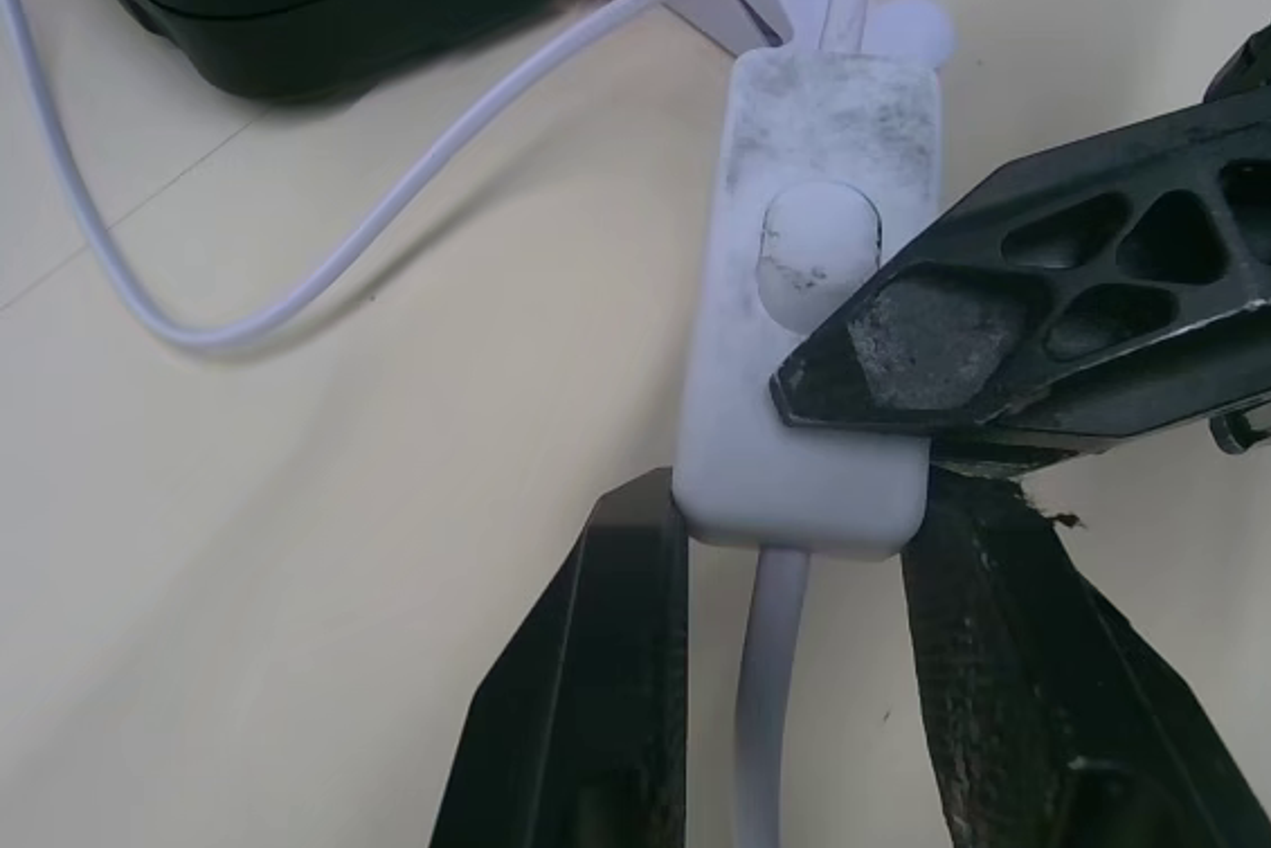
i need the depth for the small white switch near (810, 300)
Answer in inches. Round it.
The small white switch near (810, 300) lies at roughly 3 in from the camera.
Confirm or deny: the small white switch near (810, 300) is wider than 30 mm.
No.
